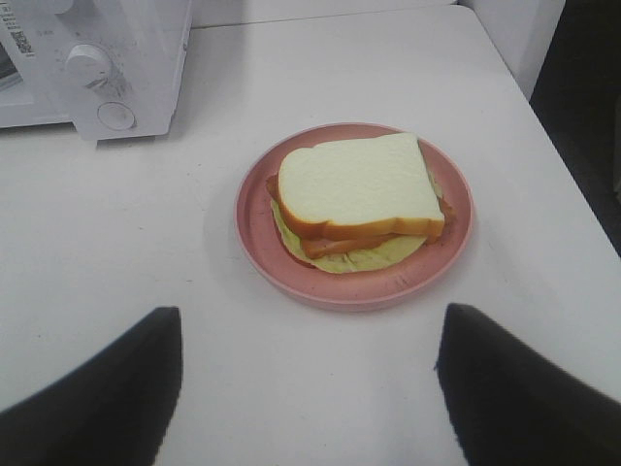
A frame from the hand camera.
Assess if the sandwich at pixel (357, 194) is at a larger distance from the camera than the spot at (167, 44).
No
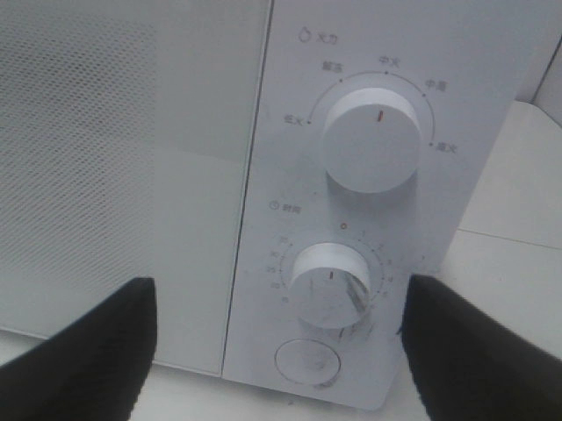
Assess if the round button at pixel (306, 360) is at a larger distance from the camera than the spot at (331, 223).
Yes
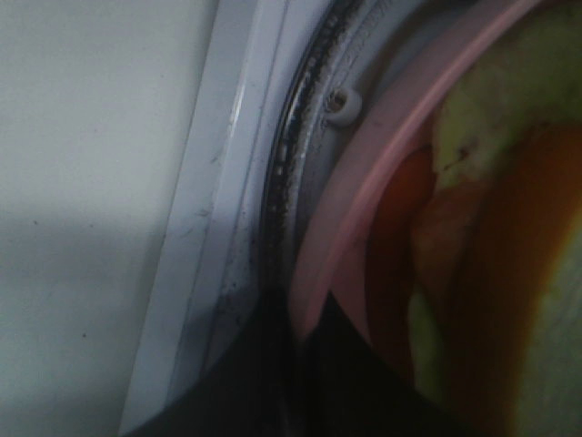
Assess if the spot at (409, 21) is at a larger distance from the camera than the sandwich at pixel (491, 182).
Yes
